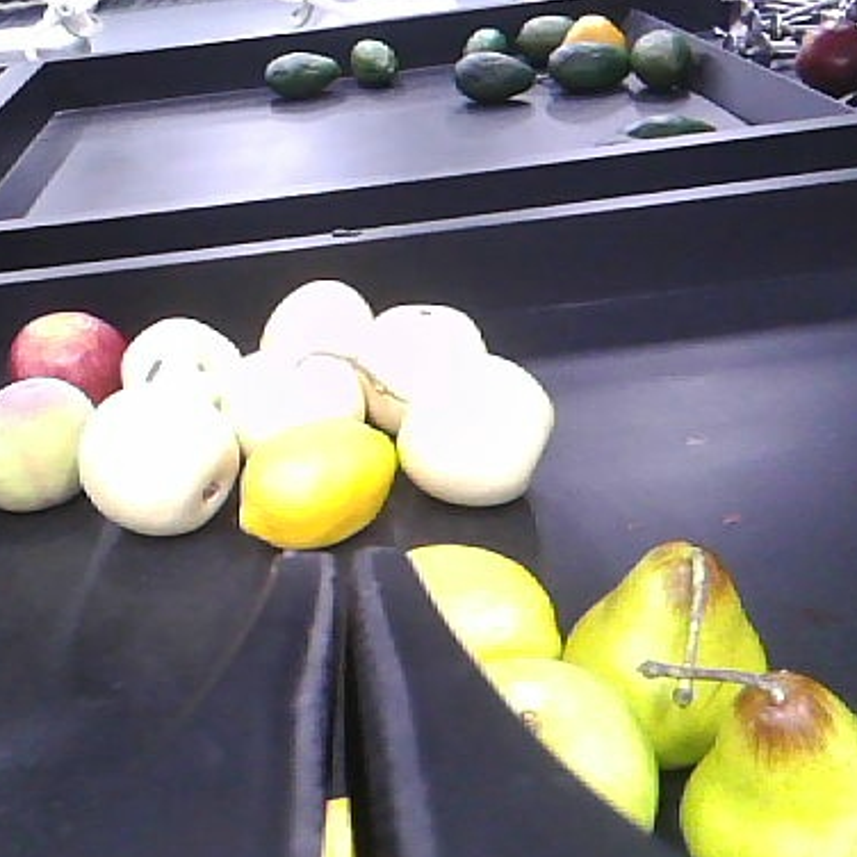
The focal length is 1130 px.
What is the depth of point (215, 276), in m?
0.821
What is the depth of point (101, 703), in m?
0.513
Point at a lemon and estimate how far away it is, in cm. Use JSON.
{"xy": [317, 479], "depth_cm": 57.1}
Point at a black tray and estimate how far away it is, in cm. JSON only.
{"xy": [21, 709], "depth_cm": 51.6}
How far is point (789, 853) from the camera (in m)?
0.345
